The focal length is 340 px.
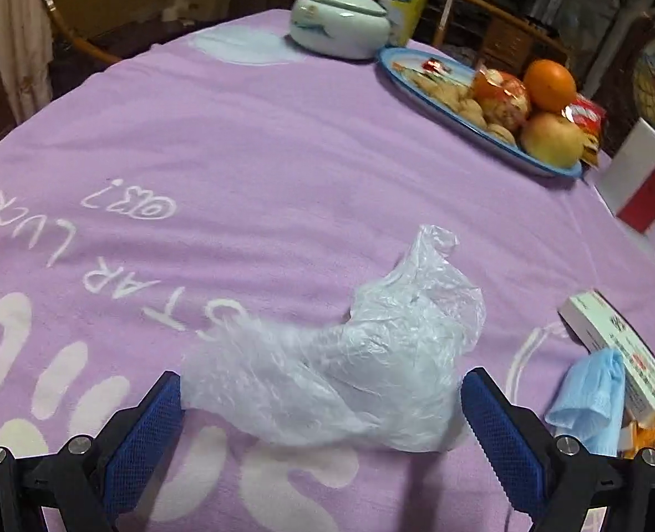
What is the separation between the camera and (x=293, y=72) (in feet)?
1.07

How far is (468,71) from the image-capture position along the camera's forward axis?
0.48 m

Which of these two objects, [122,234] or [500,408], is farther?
[122,234]

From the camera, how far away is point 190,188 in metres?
0.18

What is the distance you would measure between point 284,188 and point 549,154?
32.4cm

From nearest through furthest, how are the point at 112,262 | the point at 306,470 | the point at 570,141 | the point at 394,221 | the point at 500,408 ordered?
1. the point at 500,408
2. the point at 306,470
3. the point at 112,262
4. the point at 394,221
5. the point at 570,141

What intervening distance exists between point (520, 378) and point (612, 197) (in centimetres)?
40.6

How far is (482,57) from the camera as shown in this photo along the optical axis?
1.02 meters

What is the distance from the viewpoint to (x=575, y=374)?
5.99 inches

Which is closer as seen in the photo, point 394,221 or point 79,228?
point 79,228

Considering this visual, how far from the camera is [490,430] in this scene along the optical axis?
88 mm

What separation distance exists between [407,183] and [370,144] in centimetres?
4.9

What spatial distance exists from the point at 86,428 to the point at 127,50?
1.68 metres

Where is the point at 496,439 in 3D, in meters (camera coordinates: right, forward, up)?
(0.050, 0.083, -0.051)

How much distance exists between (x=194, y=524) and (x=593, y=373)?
0.668 ft

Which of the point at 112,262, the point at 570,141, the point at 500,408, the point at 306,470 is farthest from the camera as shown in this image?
the point at 570,141

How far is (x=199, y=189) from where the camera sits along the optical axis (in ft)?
0.61

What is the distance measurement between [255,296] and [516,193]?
0.855ft

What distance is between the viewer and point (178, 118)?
0.23 meters

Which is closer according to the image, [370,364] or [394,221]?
[370,364]

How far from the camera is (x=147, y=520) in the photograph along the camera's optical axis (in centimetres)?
8.4

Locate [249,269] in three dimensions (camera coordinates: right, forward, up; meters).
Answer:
(-0.037, 0.161, -0.002)

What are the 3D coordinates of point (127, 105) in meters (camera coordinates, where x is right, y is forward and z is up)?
(-0.163, 0.224, 0.135)
